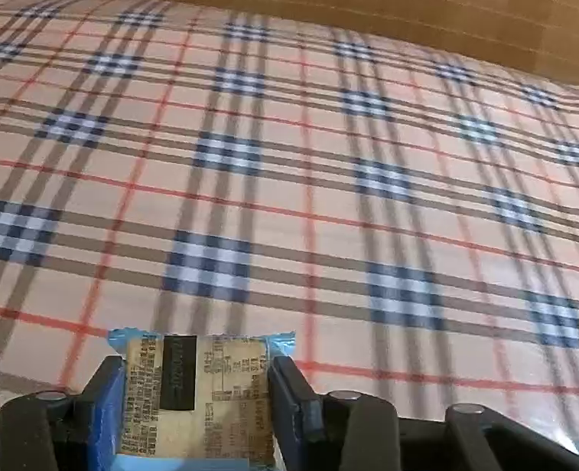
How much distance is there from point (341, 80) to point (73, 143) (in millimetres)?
241

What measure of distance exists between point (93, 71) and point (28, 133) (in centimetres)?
10.2

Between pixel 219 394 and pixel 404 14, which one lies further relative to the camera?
pixel 404 14

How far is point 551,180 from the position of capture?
1.386 ft

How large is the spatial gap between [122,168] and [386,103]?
237 millimetres

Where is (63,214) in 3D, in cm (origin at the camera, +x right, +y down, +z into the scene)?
(-11.4, -1.0, 26.7)

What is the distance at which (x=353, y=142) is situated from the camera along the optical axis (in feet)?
1.271

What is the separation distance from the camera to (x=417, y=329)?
0.264 metres

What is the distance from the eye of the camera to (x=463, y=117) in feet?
1.524

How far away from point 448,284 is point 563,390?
86 millimetres

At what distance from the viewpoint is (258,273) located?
26.9 centimetres

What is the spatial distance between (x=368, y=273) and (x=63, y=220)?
15.7 cm

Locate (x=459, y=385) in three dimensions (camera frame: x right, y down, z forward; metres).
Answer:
(0.079, 0.068, 0.242)

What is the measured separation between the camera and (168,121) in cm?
35.6

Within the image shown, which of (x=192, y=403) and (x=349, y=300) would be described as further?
(x=349, y=300)

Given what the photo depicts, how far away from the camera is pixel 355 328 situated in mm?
256

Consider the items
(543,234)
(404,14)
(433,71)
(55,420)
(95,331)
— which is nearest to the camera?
(55,420)

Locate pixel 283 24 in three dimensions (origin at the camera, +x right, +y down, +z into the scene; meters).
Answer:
(-0.003, -0.217, 0.550)

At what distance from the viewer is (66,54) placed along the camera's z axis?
408mm

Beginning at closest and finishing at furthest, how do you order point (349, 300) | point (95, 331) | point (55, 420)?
point (55, 420) < point (95, 331) < point (349, 300)

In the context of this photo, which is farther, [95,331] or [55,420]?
[95,331]

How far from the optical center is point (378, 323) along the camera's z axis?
0.261m

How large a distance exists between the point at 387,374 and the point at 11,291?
0.555 ft
